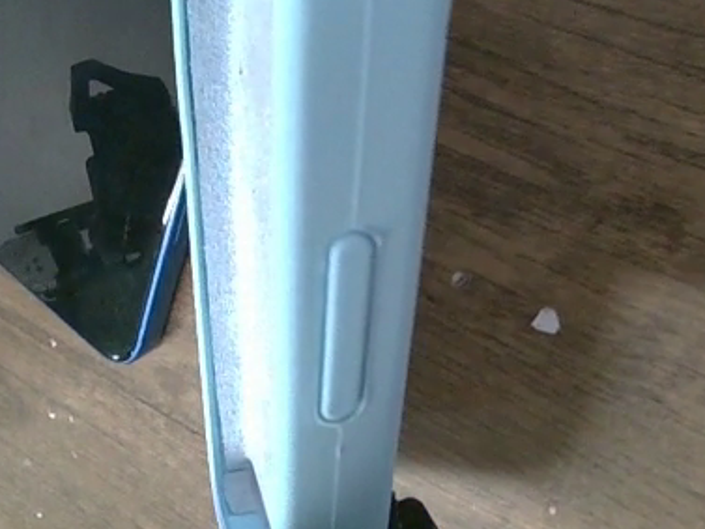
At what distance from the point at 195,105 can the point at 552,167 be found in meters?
0.061

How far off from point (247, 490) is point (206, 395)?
23 millimetres

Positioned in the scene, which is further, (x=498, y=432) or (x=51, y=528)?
(x=51, y=528)

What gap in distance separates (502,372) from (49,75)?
115mm

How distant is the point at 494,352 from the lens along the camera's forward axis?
133 millimetres

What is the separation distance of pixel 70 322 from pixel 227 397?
61mm

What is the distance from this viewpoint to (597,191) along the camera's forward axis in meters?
0.115

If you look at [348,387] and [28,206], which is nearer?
[348,387]

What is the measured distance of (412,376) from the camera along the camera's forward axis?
0.475 ft

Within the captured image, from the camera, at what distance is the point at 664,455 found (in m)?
0.123

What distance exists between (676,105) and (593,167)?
1.5cm

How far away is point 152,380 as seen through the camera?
7.40 inches

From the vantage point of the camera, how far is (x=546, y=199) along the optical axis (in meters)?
0.119

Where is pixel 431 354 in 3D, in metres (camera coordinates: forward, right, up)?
(0.141, 0.015, -0.017)

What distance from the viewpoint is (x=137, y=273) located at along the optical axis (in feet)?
0.541

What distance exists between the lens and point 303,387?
6.2 centimetres

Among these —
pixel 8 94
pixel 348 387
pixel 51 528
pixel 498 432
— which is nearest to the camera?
pixel 348 387

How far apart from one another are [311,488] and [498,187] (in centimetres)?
7.1

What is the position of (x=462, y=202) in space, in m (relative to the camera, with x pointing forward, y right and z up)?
(0.127, 0.019, 0.011)

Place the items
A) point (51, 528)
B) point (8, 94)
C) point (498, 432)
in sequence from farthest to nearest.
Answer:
point (51, 528) > point (8, 94) > point (498, 432)

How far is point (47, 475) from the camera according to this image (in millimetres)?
233

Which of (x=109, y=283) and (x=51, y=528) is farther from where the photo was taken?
(x=51, y=528)

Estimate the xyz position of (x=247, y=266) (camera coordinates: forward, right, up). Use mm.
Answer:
(132, -19, 0)
